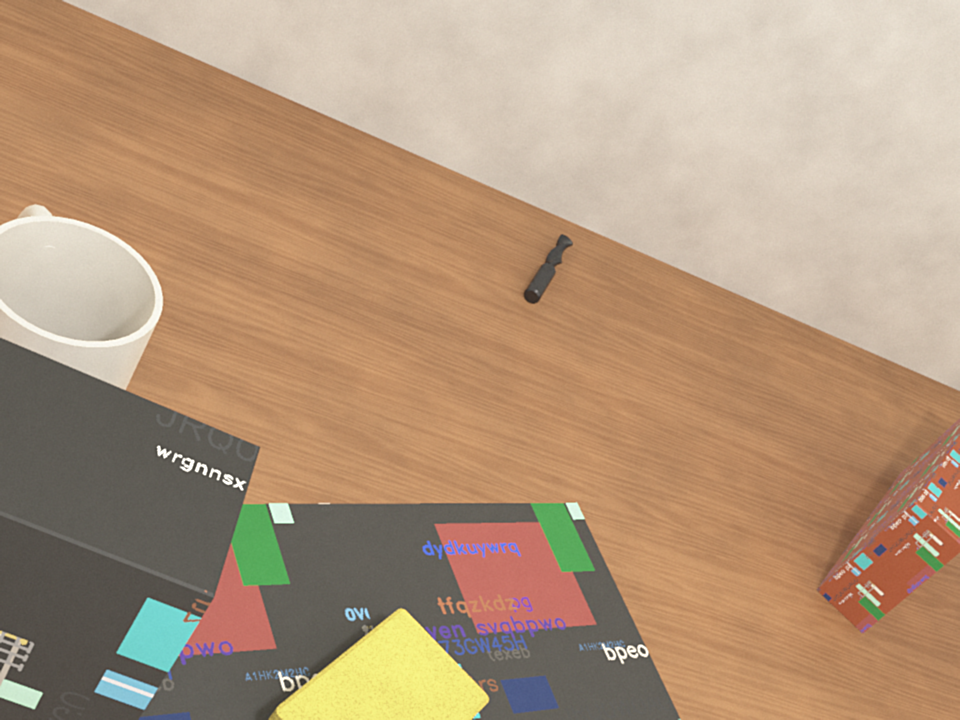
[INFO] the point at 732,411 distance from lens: 88 centimetres
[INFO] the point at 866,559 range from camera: 76 centimetres
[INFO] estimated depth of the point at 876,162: 92 centimetres
